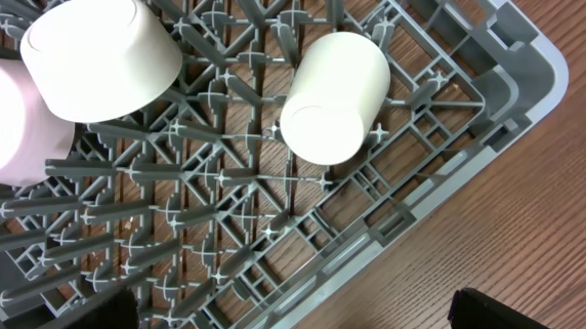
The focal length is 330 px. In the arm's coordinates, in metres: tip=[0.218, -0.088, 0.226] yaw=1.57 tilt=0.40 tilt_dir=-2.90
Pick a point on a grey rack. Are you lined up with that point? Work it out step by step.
Grey rack: at (225, 298)
Going straight down, the gripper lands at: (318, 209)
Gap right in the picture ≈ -0.095 m
Gap up in the picture ≈ -0.096 m
Picture right, in the arm's axes = (cos(yaw), sin(yaw)) = (cos(1.57), sin(1.57)) = (0.001, 1.000)
Picture up, in the arm's axes = (-sin(yaw), cos(yaw)) = (-1.000, 0.001)
Move = gap right × picture right + gap up × picture up = -0.095 × (0.001, 1.000) + (-0.096) × (-1.000, 0.001) = (0.096, -0.095) m
Goal = tip + move = (0.218, -0.088) + (0.096, -0.095) = (0.314, -0.183) m
Length of the move = √(0.096² + (-0.095)²) = 0.135 m
Lined up (within 0.02 m)? 0.135 ≥ 0.02, so no
